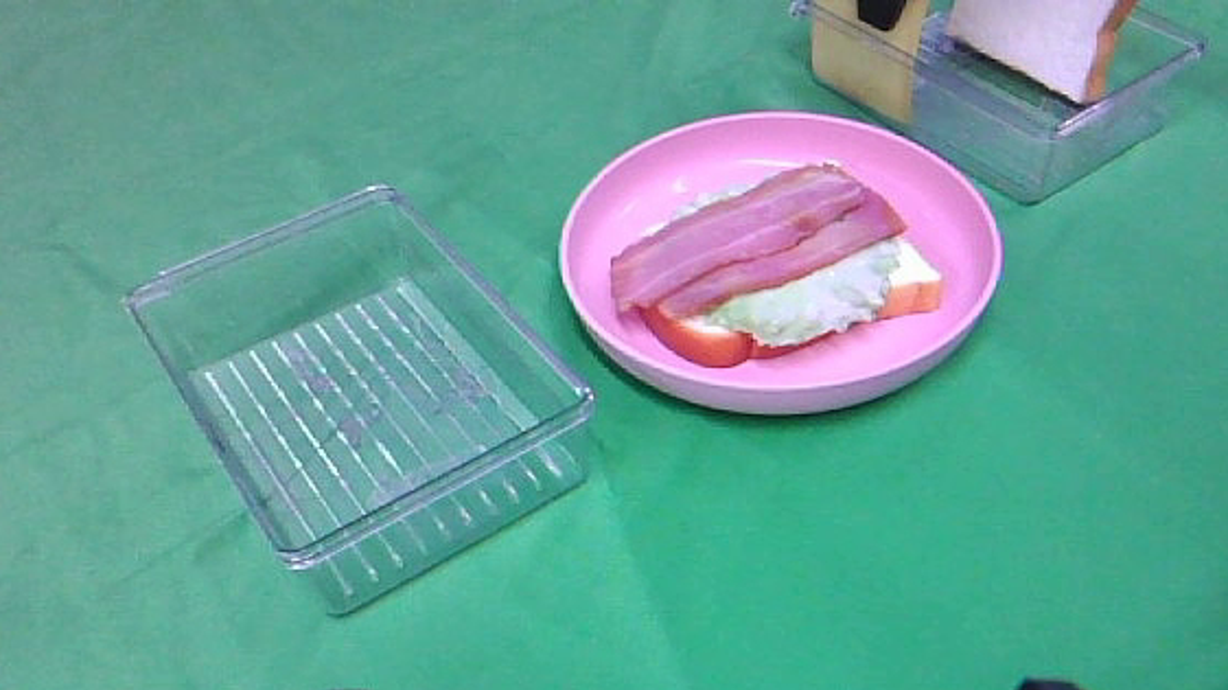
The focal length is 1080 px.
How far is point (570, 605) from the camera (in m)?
0.427
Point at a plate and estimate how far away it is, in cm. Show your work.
Position in the image: (852, 366)
Opposite edges: (561, 262), (999, 262)
Apparent size = 999 - 561 = 438 px
Real size ~ 20.8 cm
Distance = focal length * real size / apparent size = 1080 * 20.8 / 438 = 51.3 cm
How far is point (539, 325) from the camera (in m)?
0.533
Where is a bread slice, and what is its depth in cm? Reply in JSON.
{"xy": [1060, 42], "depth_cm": 62.4}
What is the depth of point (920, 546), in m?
0.440
